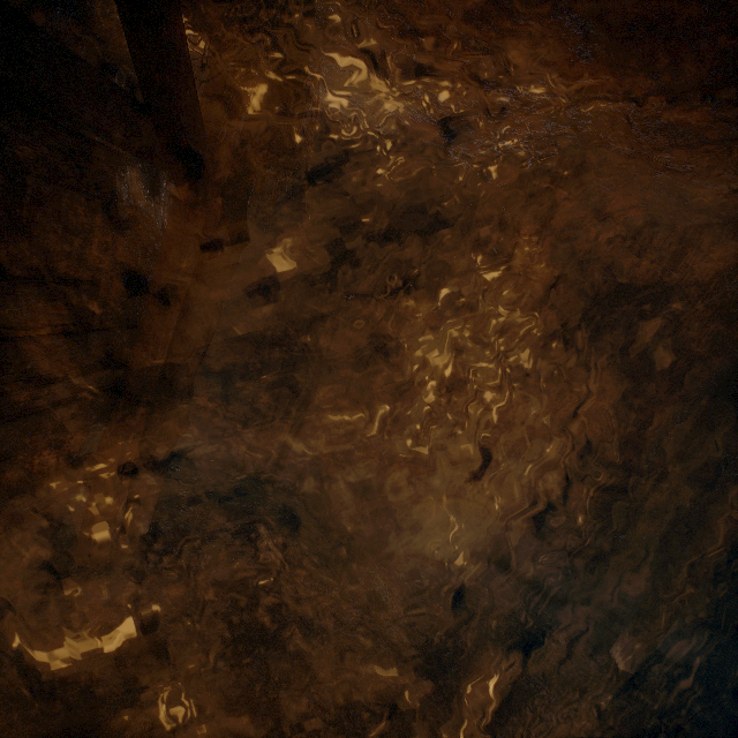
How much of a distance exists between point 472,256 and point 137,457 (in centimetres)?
380

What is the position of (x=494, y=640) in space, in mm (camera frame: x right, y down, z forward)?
(1377, 2990, 4062)

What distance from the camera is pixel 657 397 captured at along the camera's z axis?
13.1ft

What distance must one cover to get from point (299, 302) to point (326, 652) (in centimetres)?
352

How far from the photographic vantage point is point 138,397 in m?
2.67

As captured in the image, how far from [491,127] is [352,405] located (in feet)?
10.4

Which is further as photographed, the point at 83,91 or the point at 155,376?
the point at 155,376

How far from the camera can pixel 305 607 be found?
3354 millimetres

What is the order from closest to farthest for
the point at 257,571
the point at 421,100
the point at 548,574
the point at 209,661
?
the point at 209,661, the point at 421,100, the point at 257,571, the point at 548,574

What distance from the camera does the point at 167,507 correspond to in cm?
398

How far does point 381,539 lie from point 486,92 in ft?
14.7

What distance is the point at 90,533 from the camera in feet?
9.64

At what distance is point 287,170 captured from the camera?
303cm

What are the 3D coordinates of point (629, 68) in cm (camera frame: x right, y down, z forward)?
(136, -157, 193)

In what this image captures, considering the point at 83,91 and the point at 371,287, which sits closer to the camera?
the point at 83,91

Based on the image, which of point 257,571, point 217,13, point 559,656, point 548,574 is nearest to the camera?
point 217,13

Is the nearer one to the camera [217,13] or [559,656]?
[217,13]

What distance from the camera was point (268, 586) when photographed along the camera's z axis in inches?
137

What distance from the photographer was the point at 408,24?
224 cm

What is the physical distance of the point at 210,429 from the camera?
4930 mm

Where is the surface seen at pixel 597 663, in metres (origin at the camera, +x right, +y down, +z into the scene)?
(2.71, 3.48, 4.36)

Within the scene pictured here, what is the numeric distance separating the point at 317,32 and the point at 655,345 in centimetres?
431

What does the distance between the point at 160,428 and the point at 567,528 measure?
5.04 meters
